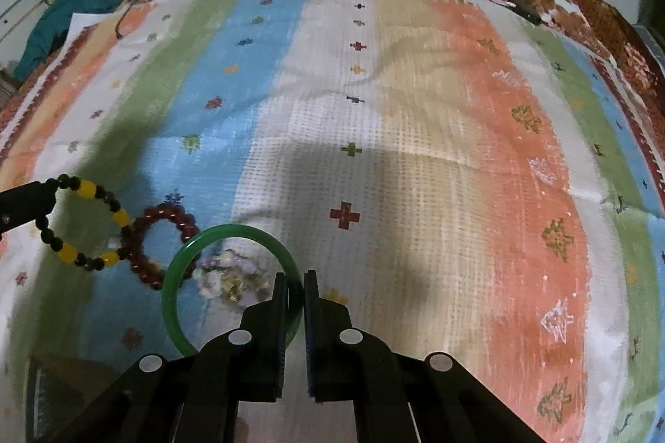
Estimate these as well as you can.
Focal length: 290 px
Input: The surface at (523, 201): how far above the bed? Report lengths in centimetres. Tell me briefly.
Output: Its height is 0.0 cm.
